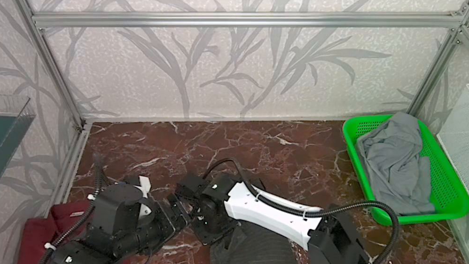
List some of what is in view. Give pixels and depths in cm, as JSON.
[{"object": "aluminium cage frame", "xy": [38, 22], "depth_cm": 96.3}]
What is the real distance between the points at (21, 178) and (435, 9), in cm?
125.2
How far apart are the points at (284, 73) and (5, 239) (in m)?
0.939
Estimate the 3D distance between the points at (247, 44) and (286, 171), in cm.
41.6
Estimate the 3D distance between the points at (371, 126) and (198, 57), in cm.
61.6
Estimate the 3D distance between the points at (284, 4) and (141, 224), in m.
0.718
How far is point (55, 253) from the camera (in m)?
0.503
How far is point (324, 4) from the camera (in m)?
0.967
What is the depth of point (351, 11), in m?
0.985
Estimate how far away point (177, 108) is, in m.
1.261
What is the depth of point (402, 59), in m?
1.107
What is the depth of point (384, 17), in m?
0.972
